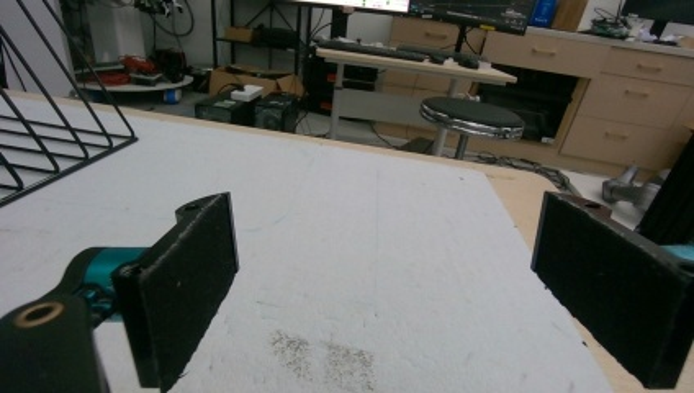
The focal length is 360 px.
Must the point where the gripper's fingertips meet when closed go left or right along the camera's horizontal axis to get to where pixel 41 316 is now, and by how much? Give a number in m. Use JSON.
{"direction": "left", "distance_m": 0.055}

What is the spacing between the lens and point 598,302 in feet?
0.26

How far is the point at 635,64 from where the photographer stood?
6.983 feet

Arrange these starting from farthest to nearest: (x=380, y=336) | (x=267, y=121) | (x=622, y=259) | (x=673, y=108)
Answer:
(x=673, y=108)
(x=267, y=121)
(x=380, y=336)
(x=622, y=259)

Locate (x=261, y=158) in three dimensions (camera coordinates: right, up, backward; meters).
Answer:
(-0.091, 0.039, -0.374)

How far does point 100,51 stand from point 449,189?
309.6 cm

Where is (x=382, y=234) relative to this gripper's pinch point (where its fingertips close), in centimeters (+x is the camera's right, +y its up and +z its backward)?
(1.8, -2.4, -16.3)

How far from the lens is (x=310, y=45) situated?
2.96 m

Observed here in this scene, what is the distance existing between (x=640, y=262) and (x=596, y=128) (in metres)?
2.78

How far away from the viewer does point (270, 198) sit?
30.2cm

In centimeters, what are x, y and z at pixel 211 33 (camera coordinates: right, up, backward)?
(-115.4, 138.0, -301.5)

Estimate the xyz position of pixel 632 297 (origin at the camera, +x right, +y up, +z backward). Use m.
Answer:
(0.057, -0.020, -0.070)

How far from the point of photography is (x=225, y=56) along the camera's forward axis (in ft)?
10.30

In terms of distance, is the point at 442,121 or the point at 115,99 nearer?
the point at 442,121

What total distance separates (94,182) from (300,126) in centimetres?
232.9

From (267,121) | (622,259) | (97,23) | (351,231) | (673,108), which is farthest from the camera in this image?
(97,23)

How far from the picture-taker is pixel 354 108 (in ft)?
6.03

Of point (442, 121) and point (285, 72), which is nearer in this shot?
point (442, 121)

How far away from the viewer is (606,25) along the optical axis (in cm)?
217.2

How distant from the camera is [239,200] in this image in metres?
0.29

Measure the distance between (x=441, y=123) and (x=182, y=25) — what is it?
112.34 inches

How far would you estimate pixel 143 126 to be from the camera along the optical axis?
1.343 ft

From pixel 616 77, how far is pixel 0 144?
2786 mm

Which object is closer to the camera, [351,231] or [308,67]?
[351,231]

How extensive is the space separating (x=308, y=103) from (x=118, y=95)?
141.3 cm

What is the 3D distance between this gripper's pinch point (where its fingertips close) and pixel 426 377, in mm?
104

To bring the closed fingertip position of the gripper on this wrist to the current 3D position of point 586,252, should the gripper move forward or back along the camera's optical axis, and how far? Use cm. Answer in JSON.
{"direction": "back", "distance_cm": 3.0}
